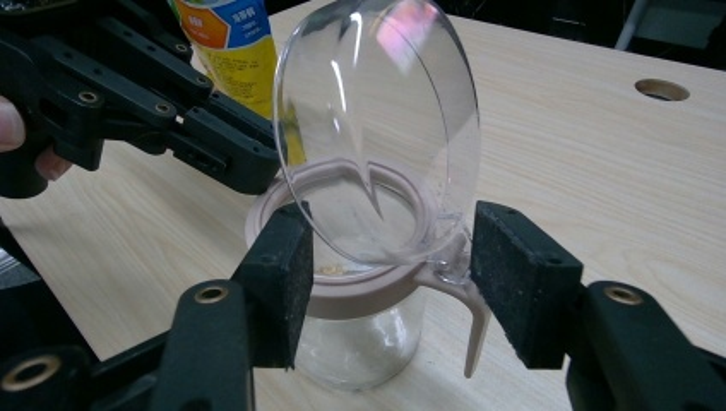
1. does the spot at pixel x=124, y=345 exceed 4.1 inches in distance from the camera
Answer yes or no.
yes
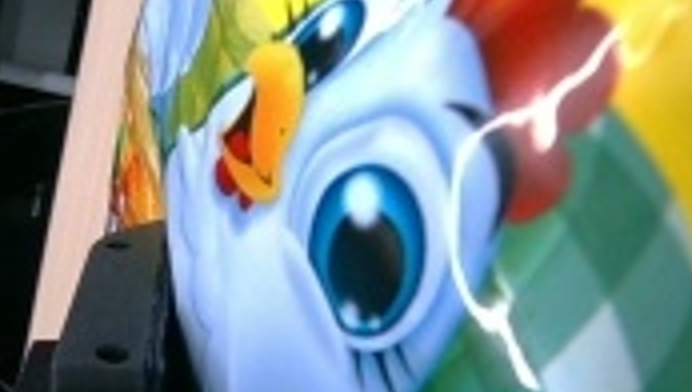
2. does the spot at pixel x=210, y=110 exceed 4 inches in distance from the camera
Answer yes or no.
no
